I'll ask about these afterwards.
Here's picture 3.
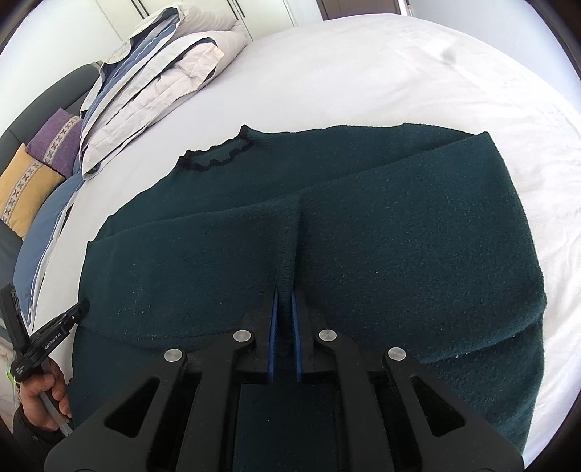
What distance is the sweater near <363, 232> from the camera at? 5.5 inches.
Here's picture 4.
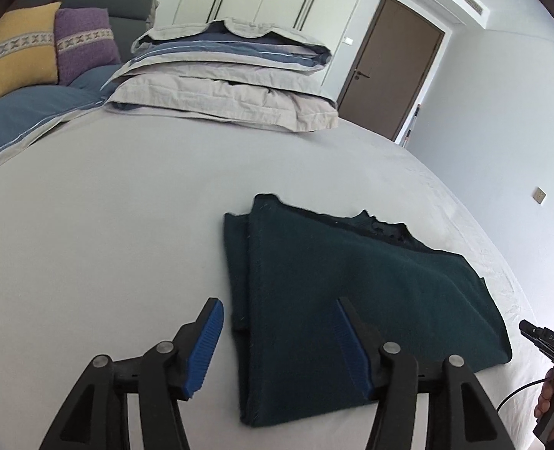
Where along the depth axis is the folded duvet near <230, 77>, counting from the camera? 22.6 inches.
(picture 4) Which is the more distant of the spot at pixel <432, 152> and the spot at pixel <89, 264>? The spot at pixel <432, 152>.
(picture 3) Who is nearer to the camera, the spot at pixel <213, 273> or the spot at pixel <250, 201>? The spot at pixel <213, 273>.
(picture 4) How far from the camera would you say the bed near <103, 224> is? 8.7 inches.
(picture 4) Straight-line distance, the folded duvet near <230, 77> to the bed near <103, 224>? 21.8 inches.
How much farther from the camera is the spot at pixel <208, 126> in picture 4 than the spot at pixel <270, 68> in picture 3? 5.2 inches.
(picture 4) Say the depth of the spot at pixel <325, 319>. 8.0 inches.
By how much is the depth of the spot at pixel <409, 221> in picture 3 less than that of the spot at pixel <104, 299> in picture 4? 1.1 inches.
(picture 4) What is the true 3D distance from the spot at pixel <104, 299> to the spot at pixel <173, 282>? 2.8 inches.
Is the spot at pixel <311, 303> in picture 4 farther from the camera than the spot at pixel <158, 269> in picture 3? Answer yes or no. Yes.
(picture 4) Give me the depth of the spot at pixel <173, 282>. 7.9 inches.
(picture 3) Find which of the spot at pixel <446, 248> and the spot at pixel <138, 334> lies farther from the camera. The spot at pixel <138, 334>.
